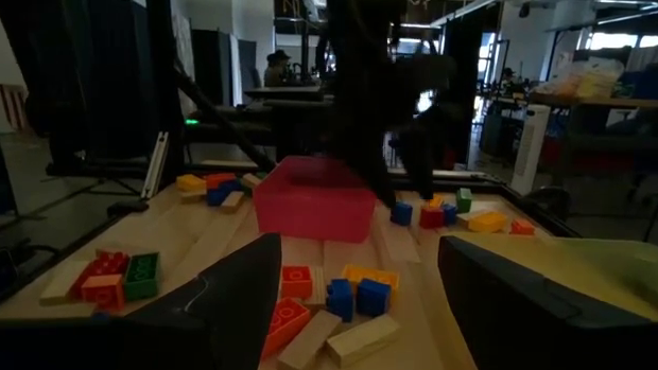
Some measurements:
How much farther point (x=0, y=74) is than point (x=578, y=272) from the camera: 2.952 meters.
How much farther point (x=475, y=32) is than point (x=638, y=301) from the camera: 2.676 meters.
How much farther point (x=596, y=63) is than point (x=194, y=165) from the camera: 1.895 meters.
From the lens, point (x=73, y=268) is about 0.400 meters away.
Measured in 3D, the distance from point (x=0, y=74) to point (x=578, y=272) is 4.730 meters.
